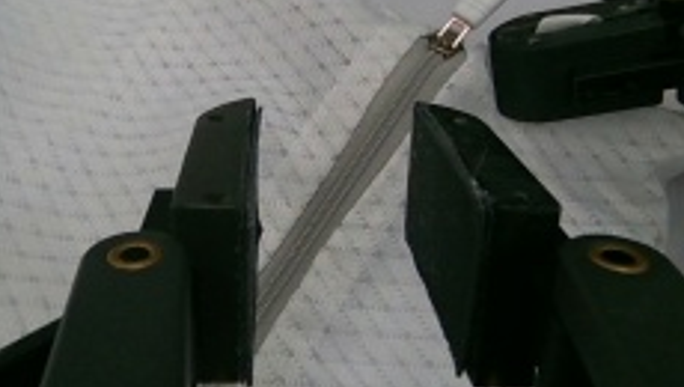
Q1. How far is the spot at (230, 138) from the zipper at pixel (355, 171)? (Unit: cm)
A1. 8.7 cm.

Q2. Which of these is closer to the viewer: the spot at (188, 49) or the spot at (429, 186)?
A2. The spot at (429, 186).

